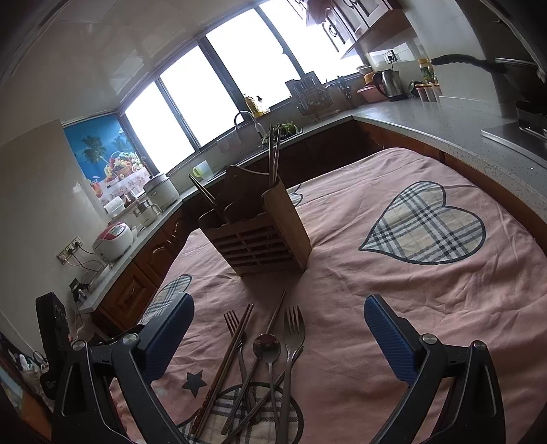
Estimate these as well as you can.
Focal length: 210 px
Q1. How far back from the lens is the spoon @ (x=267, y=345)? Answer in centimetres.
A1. about 22.1 centimetres

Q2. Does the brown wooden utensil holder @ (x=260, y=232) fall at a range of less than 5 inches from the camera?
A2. no

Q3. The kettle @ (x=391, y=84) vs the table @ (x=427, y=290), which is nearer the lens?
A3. the table

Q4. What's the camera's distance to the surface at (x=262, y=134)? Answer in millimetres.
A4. about 1653 millimetres

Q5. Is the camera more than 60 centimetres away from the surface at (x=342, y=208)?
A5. no

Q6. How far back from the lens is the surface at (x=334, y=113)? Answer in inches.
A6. about 57.0 inches

